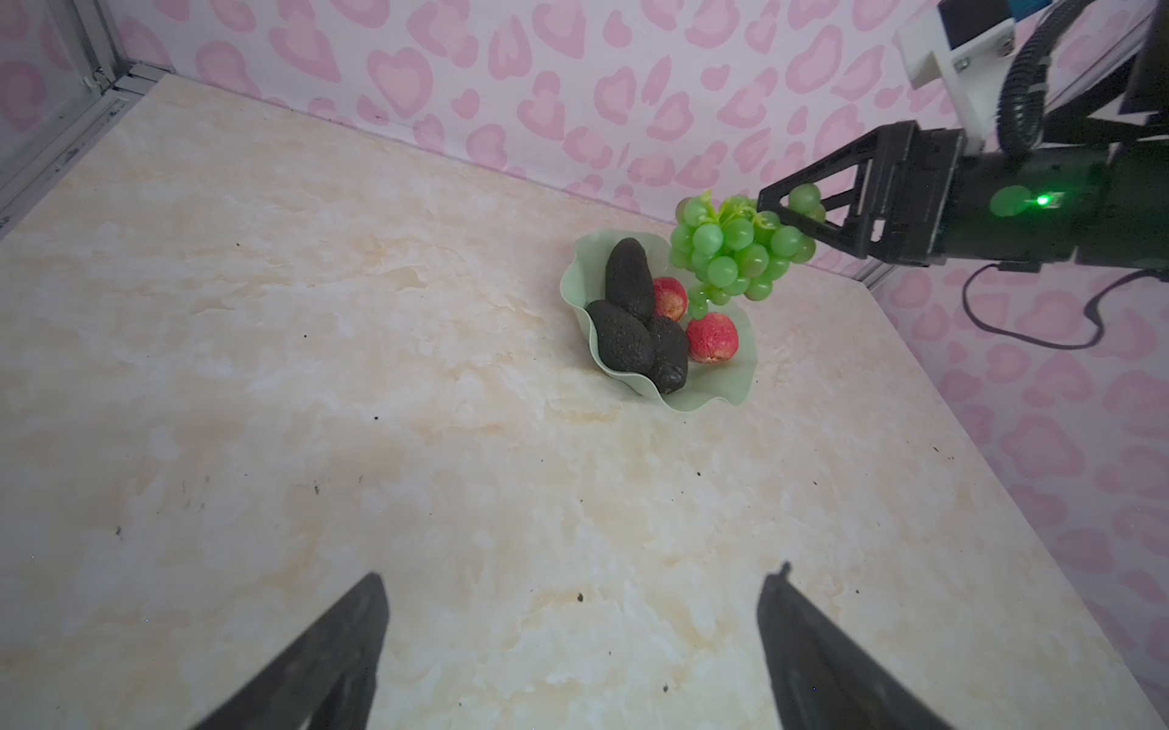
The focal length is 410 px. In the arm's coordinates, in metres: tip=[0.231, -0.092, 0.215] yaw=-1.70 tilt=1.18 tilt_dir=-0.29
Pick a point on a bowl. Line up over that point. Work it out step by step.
Bowl: at (720, 381)
Going straight down, the gripper lands at: (437, 675)
Error right in the image ≈ 0.236 m
Error up in the image ≈ 0.234 m
Image right, in the arm's axes = (cos(yaw), sin(yaw)) = (cos(-1.70), sin(-1.70)) = (-0.129, -0.992)
Image up, in the arm's axes = (-sin(yaw), cos(yaw)) = (0.992, -0.129)
Move = error right × image right + error up × image up = 0.236 × (-0.129, -0.992) + 0.234 × (0.992, -0.129) = (0.202, -0.264) m
New position = tip + move = (0.231, -0.092) + (0.202, -0.264) = (0.433, -0.356) m
Length of the move = √(0.202² + (-0.264)²) = 0.332 m
Lined up already (within 0.02 m)? 0.332 ≥ 0.02, so no
